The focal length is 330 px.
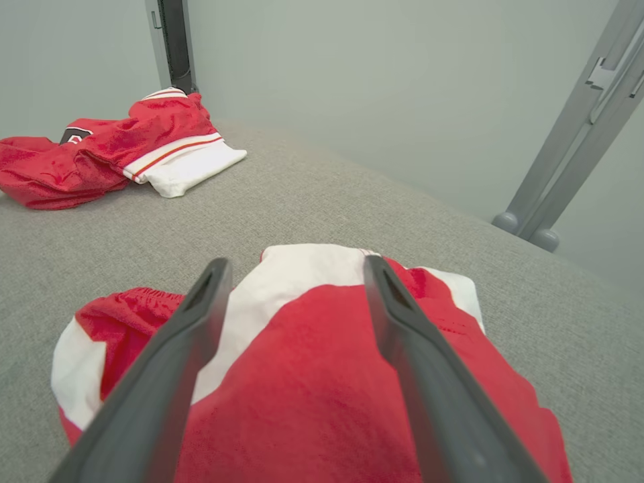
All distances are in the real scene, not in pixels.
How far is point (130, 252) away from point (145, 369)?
0.236 m

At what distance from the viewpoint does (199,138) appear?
411 mm

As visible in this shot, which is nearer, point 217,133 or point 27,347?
point 27,347

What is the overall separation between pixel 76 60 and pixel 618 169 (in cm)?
97.2

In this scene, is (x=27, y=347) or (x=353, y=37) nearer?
(x=27, y=347)

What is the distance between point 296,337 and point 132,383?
74mm

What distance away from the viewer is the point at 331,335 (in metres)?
0.129

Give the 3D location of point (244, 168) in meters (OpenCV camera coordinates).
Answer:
(-0.092, -0.087, 0.387)

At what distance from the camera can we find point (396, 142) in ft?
2.279

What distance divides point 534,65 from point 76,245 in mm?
634

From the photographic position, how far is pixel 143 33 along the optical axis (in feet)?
2.264

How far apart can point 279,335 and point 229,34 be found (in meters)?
0.938

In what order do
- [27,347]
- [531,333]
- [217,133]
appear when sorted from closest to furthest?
[27,347] < [531,333] < [217,133]

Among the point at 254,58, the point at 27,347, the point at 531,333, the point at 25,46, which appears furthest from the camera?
the point at 254,58

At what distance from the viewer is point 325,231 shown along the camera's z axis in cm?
30.9

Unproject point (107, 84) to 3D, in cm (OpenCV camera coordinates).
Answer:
(-47.9, -35.4, 68.3)

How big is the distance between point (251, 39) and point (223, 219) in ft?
2.272

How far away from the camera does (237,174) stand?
37.4 cm

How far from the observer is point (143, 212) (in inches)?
12.01

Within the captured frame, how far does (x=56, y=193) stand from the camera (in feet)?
0.956

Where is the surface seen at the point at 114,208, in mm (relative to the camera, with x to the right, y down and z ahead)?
(-206, -33, 307)

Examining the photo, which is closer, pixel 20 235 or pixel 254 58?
pixel 20 235

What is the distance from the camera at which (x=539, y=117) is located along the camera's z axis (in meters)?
0.534
